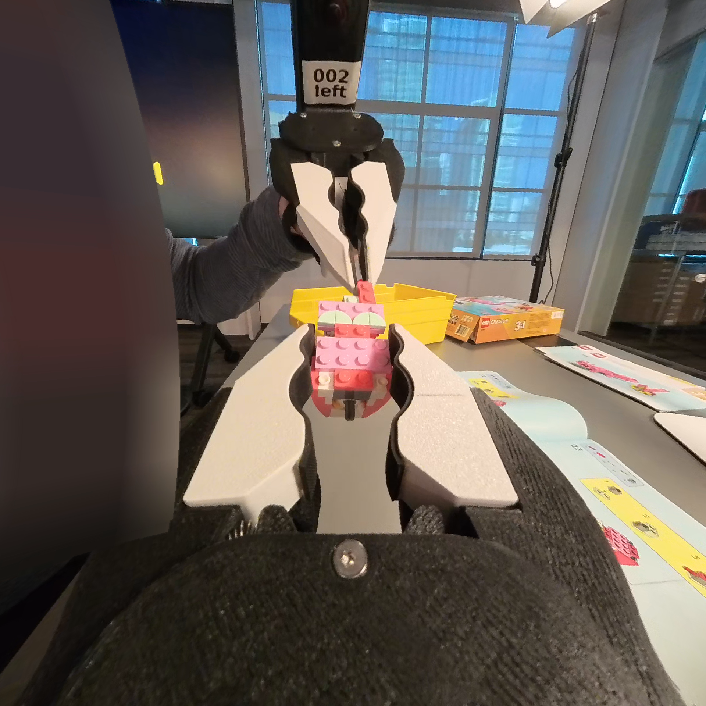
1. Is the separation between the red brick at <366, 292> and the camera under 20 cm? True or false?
True.
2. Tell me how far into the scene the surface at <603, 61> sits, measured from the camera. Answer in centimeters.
Roughly 269.4 cm.
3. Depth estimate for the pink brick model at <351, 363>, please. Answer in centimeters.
Depth: 12.4 cm.
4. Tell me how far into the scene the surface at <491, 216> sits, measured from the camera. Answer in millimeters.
About 3159 mm.
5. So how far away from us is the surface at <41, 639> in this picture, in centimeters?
Around 15.6 cm.
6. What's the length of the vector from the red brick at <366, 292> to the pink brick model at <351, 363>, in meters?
0.048 m
